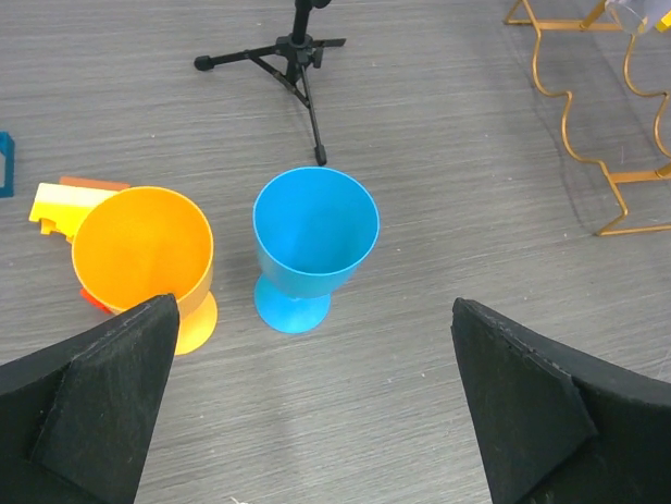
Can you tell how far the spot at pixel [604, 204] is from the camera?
58.3 centimetres
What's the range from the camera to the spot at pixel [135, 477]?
11.7 centimetres
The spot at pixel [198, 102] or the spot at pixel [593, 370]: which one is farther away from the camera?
the spot at pixel [198, 102]
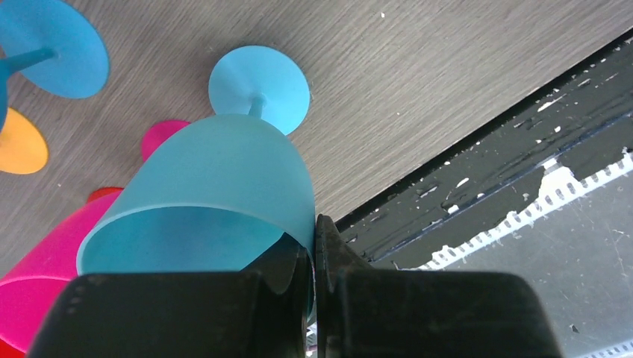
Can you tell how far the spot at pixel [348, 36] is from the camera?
23.3 centimetres
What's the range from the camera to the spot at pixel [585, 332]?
46.6 centimetres
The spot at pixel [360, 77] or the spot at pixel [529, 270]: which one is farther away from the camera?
the spot at pixel [529, 270]
